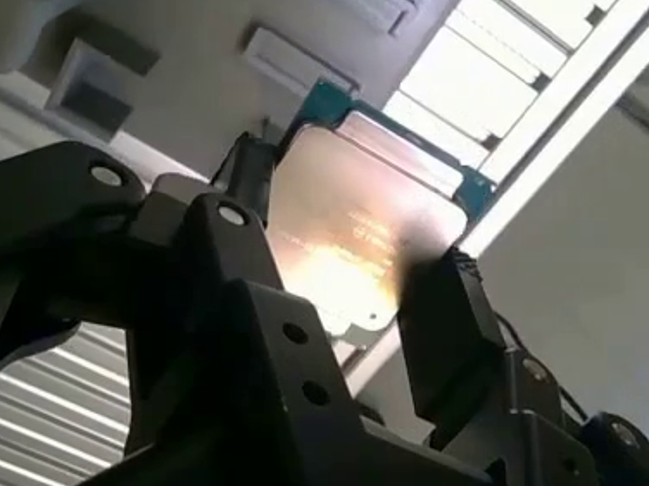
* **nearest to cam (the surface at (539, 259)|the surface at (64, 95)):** The surface at (64, 95)
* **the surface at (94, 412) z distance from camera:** 0.463 m
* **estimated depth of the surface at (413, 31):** 0.328 m
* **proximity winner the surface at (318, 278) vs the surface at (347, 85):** The surface at (318, 278)
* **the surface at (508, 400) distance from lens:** 0.105 m
